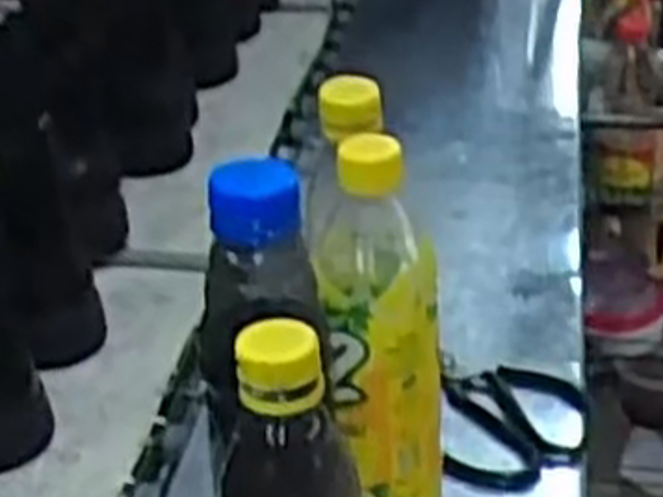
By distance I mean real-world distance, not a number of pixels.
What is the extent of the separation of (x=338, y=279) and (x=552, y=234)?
391 mm

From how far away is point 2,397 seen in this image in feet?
2.736

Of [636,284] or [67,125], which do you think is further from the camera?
[636,284]

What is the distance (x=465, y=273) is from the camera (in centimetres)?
93.7

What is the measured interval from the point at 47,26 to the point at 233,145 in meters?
0.238

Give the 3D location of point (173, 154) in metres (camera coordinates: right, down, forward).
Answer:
(-0.134, -0.079, 1.172)

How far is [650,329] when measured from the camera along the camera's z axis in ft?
5.171

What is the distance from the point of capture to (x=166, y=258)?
1066mm

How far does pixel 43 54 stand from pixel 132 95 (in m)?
0.084

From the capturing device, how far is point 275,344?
48.1 centimetres

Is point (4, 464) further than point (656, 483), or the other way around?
point (656, 483)

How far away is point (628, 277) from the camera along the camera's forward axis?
1587 mm

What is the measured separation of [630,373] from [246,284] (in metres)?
1.168

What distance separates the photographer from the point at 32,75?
110.0cm

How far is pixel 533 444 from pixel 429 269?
0.157 m

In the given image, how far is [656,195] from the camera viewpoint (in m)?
1.510

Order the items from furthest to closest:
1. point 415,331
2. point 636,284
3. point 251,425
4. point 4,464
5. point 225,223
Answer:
point 636,284 → point 4,464 → point 415,331 → point 225,223 → point 251,425

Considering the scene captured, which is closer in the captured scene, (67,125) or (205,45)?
(67,125)

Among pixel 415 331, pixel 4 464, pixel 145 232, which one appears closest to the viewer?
pixel 415 331

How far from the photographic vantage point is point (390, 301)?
640mm

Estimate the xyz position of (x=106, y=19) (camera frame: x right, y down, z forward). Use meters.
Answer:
(-0.183, -0.187, 1.133)

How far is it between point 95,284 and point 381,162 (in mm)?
404

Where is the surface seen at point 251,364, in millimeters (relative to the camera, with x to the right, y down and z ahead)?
(-28, 41, 480)
